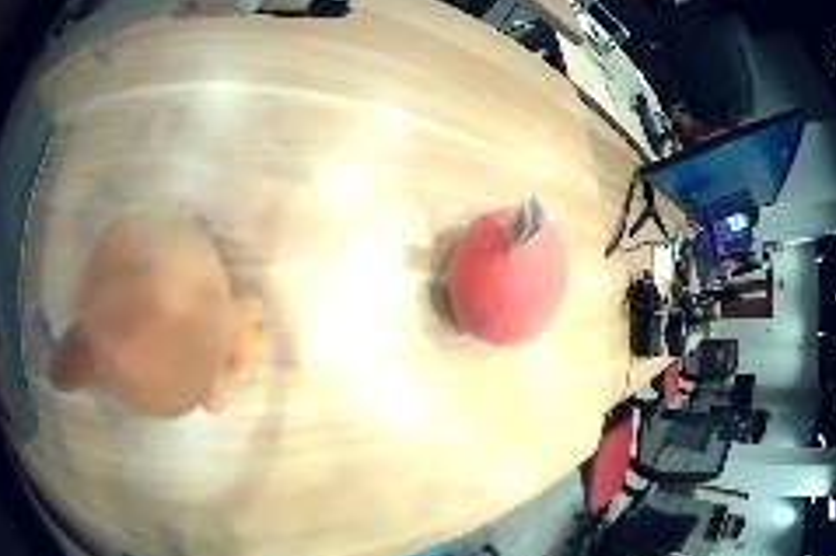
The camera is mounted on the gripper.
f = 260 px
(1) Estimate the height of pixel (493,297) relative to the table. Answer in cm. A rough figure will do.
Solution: 7
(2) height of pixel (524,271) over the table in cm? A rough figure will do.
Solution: 9
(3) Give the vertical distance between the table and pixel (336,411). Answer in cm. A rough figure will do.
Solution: 0
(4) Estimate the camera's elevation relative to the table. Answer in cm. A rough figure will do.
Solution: 22
